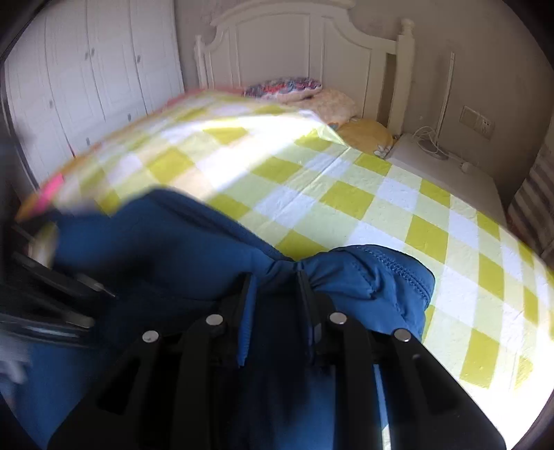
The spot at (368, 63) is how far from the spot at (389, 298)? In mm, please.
1023 mm

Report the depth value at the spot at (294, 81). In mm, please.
788 mm

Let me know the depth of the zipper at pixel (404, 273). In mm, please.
106 mm

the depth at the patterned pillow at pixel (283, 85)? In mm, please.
740 mm

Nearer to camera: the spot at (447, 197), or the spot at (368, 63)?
The spot at (447, 197)

